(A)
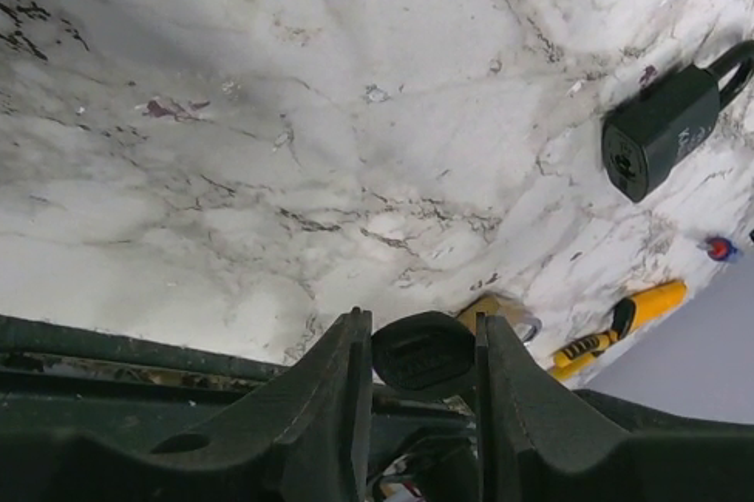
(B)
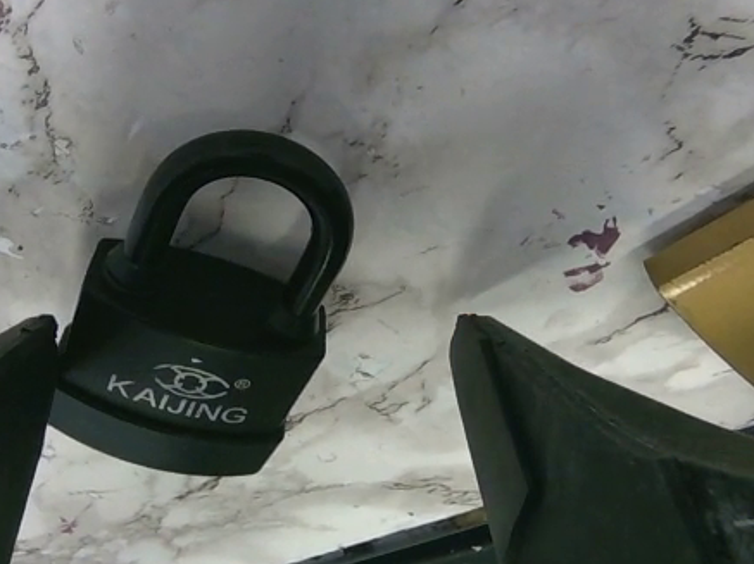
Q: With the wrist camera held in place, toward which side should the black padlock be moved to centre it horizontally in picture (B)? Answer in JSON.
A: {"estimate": "right"}
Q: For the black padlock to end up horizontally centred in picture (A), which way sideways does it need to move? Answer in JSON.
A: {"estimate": "left"}
